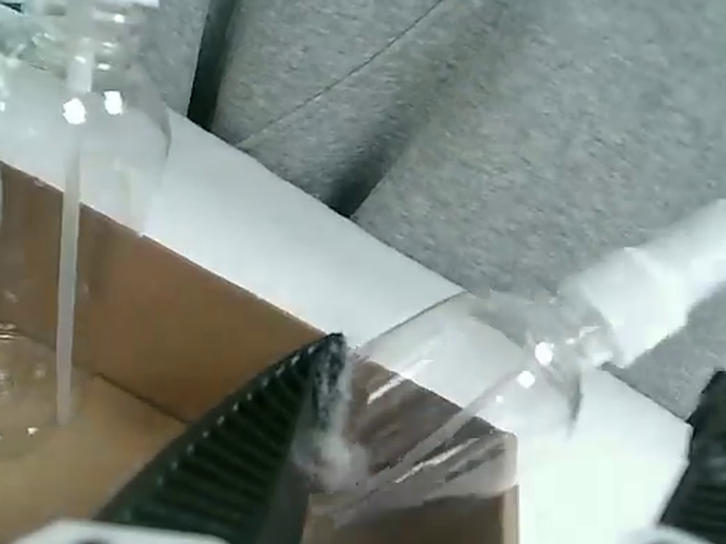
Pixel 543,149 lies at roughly 303 mm from the camera.
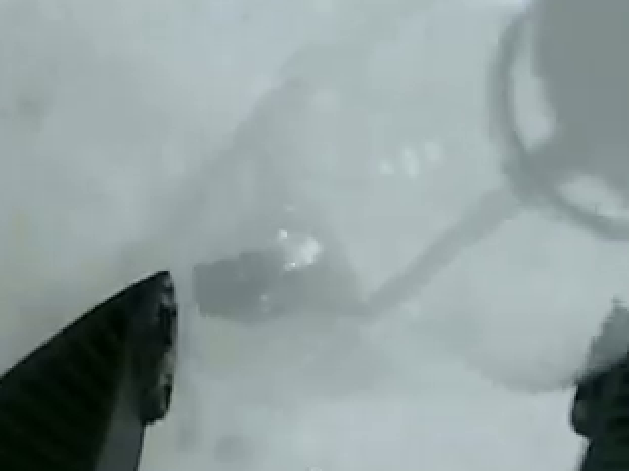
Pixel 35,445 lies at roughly 99 mm from the camera.
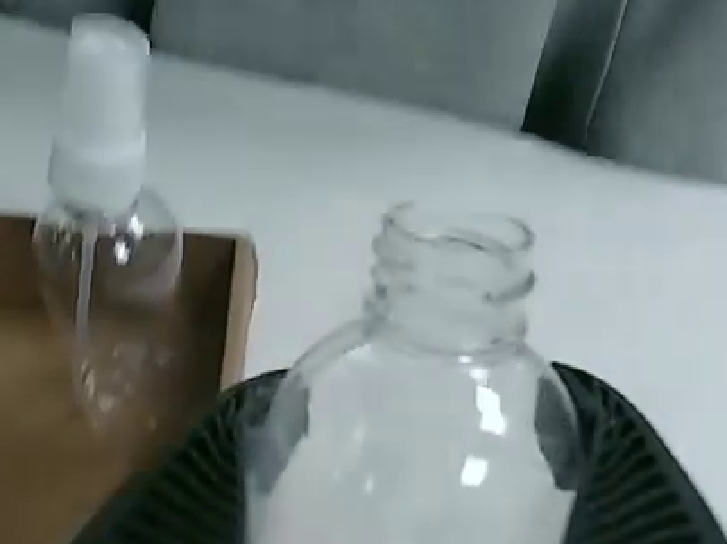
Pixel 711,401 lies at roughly 402 mm from the camera.
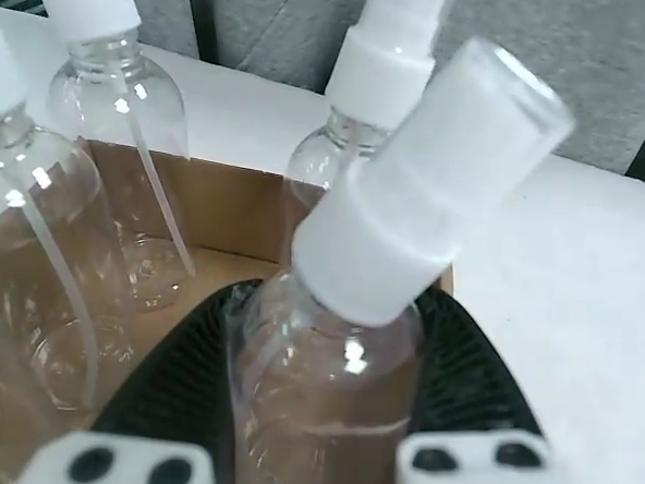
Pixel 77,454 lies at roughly 77 mm from the camera.
